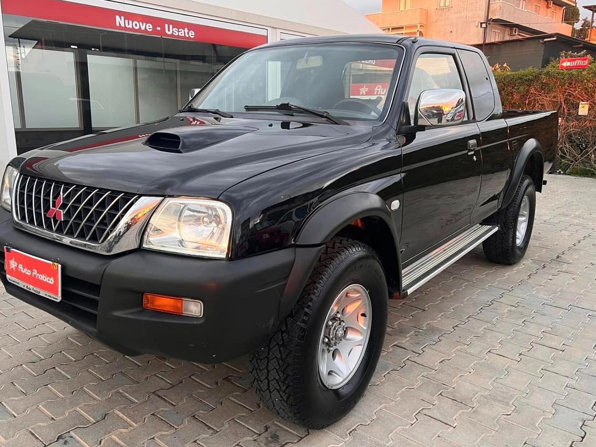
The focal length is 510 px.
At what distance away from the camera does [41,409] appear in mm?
2472

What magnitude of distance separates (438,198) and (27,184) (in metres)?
2.31

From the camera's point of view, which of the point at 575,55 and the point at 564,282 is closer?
the point at 564,282

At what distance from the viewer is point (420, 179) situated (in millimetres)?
2968

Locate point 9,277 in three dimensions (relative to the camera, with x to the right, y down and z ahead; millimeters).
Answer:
(-1347, 250, 2361)

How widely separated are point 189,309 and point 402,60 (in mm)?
2085

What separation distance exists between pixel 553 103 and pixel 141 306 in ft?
40.1

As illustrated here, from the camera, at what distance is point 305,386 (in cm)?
217

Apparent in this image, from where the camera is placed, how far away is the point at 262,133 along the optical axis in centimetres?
264

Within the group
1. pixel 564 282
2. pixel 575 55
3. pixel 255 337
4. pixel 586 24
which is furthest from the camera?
pixel 586 24

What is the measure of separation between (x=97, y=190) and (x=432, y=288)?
3.11m

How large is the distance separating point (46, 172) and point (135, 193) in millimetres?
662

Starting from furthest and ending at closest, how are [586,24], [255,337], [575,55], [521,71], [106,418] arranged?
1. [586,24]
2. [575,55]
3. [521,71]
4. [106,418]
5. [255,337]

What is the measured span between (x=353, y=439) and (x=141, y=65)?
6032 mm

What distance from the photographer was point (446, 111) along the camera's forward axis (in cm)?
290

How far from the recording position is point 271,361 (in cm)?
214

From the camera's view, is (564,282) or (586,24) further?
(586,24)

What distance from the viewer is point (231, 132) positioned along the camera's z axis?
266cm

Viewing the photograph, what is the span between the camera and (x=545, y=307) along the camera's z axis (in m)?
4.04

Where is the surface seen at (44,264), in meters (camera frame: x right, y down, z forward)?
(-1.07, 0.17, 2.14)

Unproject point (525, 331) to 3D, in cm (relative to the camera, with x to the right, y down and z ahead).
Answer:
(159, 76, 361)

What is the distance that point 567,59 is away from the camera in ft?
44.7

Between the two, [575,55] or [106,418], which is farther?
[575,55]
